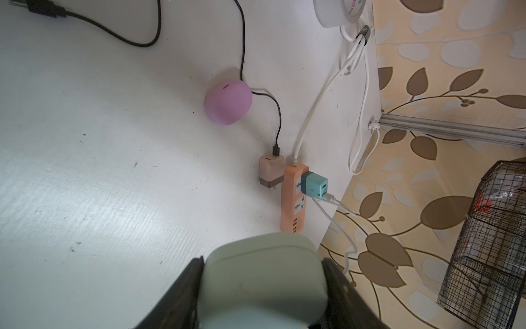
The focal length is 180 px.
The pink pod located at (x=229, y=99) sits 20.8cm from the camera.
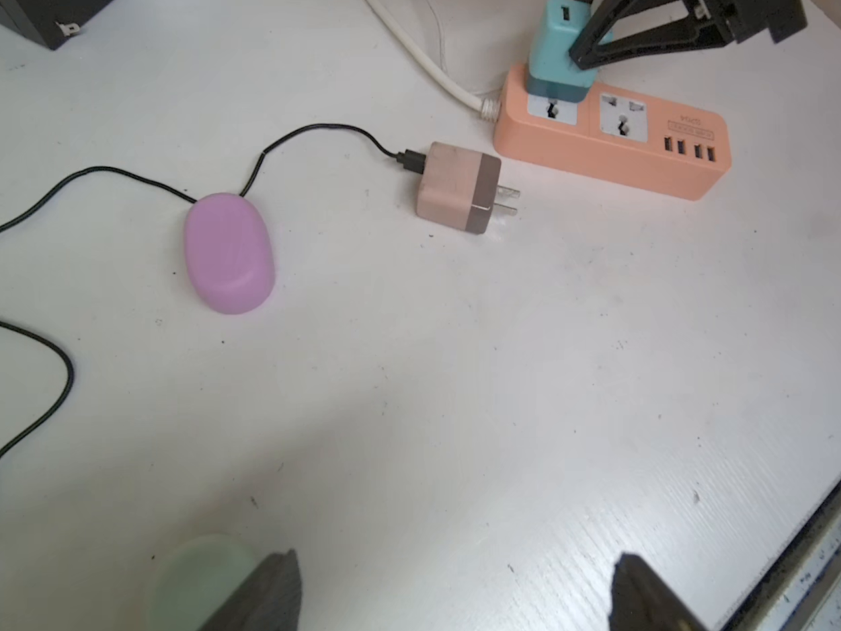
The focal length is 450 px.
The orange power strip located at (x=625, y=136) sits 29.1cm from the camera.
